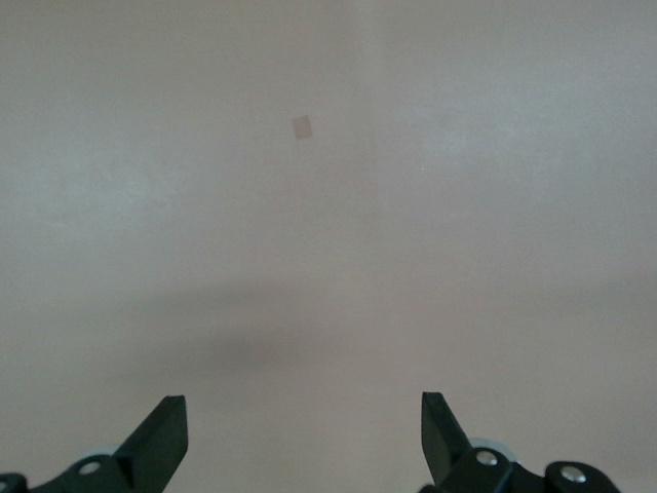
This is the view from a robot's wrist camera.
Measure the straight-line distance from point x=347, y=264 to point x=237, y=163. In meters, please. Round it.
About 0.21 meters
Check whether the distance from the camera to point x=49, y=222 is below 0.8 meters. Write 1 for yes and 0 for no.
1
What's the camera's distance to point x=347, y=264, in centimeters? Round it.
About 57 centimeters
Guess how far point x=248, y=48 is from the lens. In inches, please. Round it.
About 21 inches
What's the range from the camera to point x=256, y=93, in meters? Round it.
About 0.53 meters
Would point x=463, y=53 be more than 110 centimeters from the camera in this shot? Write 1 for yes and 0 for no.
0
